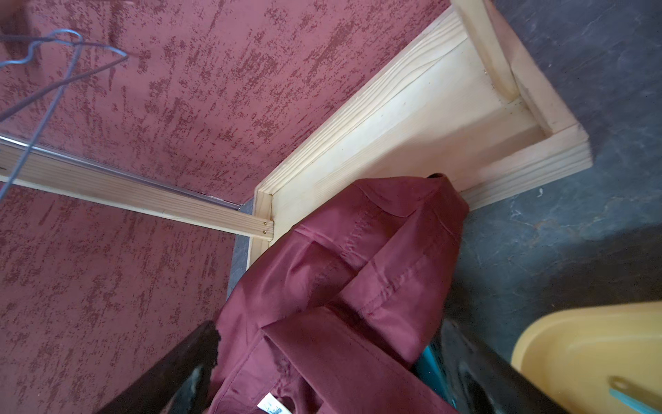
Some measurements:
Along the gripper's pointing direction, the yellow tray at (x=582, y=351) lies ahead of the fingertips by 4.9 cm.
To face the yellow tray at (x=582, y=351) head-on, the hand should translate 19.3 cm right and 8.5 cm down.
